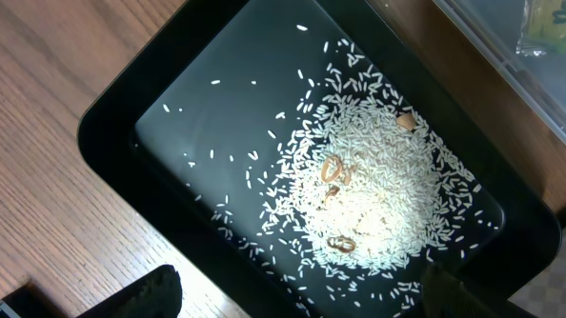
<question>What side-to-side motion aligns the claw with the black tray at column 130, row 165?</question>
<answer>4.7in left.</answer>
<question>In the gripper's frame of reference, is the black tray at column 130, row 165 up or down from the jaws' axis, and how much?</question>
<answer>0.8in down.</answer>
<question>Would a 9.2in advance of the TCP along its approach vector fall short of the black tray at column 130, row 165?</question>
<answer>No.</answer>
